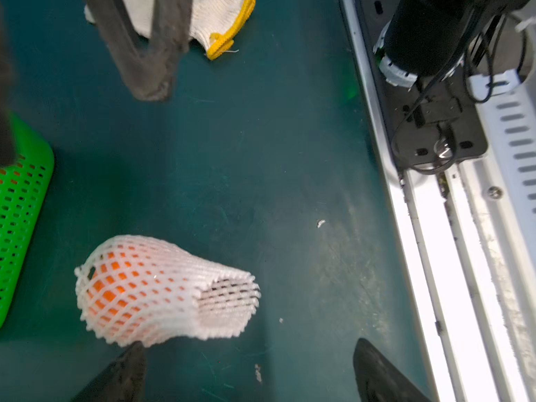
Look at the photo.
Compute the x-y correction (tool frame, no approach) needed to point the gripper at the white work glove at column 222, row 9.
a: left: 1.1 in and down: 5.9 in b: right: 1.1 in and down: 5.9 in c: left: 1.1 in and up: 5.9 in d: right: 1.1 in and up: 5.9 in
c

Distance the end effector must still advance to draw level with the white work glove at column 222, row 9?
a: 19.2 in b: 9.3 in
b

